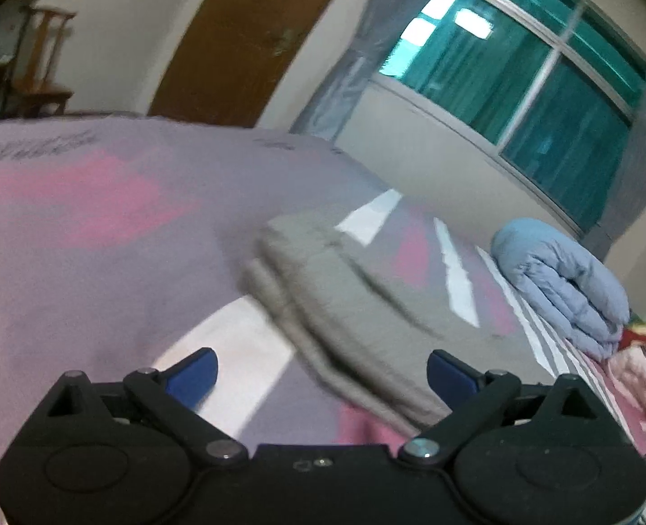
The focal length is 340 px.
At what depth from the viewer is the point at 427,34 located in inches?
57.23

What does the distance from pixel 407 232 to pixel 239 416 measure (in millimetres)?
591

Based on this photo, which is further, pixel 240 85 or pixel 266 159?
pixel 240 85

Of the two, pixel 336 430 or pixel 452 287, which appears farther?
pixel 452 287

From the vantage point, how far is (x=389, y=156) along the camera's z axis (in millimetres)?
1627

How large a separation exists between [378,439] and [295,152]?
0.68m

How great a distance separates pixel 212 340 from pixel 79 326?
7.5 cm

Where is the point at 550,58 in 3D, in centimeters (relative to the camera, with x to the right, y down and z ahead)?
(129.4, -117.8, 130.5)

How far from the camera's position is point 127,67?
148.3 centimetres

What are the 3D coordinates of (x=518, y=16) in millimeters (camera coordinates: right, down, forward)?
(1116, -1430, 1274)

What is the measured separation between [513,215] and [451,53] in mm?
952

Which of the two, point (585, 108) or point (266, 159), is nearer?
point (266, 159)

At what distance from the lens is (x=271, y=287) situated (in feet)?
0.73

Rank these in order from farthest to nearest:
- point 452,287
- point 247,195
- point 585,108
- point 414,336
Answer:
point 585,108 → point 452,287 → point 247,195 → point 414,336

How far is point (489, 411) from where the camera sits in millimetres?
71

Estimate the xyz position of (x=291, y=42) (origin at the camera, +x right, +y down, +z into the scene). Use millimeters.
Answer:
(-172, -1187, 1508)

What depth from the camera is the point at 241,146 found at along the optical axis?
1.787ft

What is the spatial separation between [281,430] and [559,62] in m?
2.20

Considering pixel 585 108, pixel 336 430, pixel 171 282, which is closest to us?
pixel 336 430

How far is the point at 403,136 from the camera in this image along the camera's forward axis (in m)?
1.59

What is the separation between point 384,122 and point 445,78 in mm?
442

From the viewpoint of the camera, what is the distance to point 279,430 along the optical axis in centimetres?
15.1

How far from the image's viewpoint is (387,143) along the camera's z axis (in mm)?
1611
